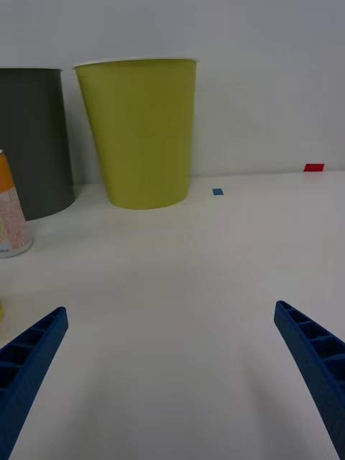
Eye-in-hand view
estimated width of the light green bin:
17 cm
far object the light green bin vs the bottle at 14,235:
the light green bin
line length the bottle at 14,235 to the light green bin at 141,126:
24 cm
